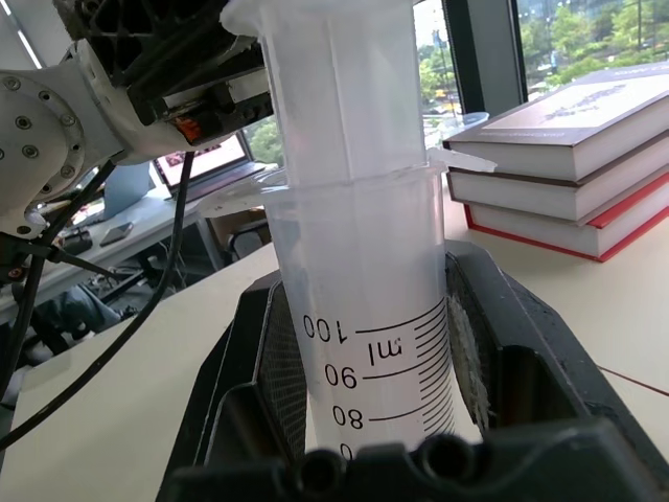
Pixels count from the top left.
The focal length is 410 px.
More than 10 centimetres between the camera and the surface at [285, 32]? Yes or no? no
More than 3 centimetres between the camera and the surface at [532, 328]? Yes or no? yes
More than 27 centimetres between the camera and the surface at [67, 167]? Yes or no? no
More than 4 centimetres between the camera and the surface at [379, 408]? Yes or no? yes
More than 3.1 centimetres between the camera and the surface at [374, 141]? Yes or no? yes
